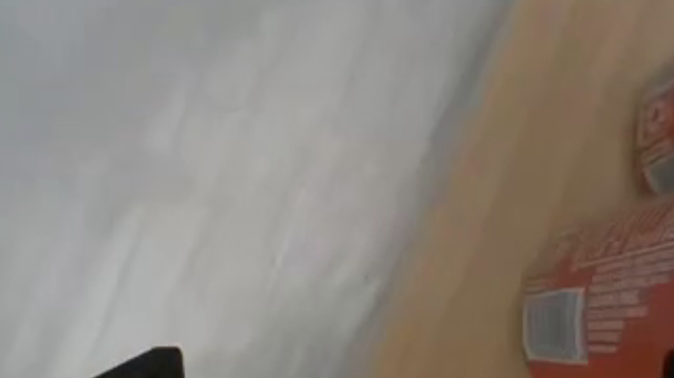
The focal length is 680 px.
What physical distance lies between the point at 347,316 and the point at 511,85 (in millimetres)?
92

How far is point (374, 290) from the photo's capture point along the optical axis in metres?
0.232

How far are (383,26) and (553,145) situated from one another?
0.083 m

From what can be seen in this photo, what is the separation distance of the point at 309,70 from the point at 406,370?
0.115 meters

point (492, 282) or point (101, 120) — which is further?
point (101, 120)

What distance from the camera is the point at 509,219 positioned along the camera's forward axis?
202 millimetres

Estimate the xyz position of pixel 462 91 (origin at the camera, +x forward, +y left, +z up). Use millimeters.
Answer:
(254, -47, 35)

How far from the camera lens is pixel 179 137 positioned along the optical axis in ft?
0.781

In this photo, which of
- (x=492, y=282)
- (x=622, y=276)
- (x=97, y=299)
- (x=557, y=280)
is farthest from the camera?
(x=97, y=299)

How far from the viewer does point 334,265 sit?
23.3 cm

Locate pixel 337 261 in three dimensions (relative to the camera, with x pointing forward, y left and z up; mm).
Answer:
(233, 0, -25)

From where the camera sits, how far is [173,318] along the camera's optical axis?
22.4 centimetres

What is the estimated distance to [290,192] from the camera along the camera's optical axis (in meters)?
0.237

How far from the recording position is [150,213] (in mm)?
231

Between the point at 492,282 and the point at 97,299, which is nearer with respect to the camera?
the point at 492,282

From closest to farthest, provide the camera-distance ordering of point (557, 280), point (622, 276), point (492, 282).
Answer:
point (622, 276) < point (557, 280) < point (492, 282)

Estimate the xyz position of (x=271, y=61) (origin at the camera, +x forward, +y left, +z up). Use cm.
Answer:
(24.9, 2.3, 4.5)

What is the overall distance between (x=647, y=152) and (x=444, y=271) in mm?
68

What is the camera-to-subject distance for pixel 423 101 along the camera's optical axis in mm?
251

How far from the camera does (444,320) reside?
0.195 meters

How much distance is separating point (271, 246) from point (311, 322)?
2.9 centimetres

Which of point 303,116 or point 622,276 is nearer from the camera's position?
point 622,276
